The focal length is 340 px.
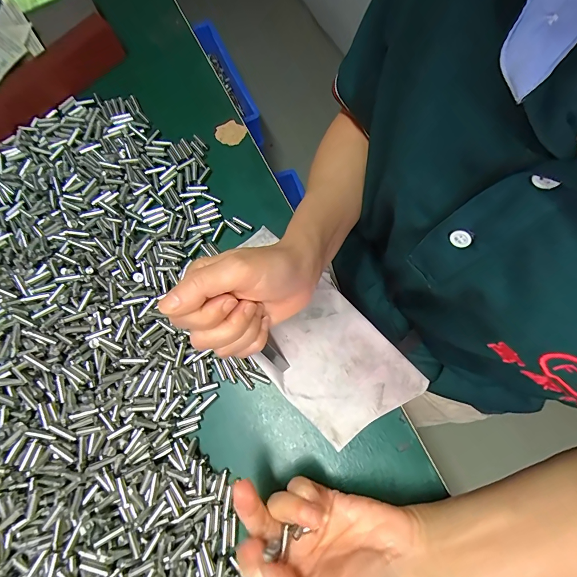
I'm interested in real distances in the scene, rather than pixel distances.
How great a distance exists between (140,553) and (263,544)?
0.10 meters

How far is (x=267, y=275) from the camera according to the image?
206mm

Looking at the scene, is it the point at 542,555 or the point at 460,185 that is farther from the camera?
the point at 542,555

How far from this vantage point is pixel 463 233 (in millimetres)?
177

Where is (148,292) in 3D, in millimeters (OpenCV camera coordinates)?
(-121, 4, 290)

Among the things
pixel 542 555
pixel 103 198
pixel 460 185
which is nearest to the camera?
pixel 460 185

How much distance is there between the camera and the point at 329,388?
0.27 m

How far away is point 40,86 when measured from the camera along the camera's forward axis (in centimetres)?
34.6

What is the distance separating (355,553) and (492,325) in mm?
155

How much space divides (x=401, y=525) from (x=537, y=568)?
0.08m

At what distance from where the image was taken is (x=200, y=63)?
0.50 metres

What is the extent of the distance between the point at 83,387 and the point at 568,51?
1.101 ft

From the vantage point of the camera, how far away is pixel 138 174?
334 millimetres

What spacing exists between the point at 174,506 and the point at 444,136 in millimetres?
295

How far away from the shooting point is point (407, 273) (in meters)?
0.26

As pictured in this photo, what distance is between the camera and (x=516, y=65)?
5.03 inches

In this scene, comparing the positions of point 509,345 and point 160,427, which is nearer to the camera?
point 509,345

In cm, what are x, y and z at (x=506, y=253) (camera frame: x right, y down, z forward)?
(10.7, -1.7, 16.5)

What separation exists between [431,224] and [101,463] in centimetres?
27.9

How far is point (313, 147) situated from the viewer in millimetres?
1710

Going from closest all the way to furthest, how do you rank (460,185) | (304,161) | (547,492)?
1. (460,185)
2. (547,492)
3. (304,161)

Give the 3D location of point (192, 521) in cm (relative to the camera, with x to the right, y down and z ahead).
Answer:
(-7.0, 17.0, 24.5)

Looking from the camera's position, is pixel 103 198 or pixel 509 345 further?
pixel 103 198
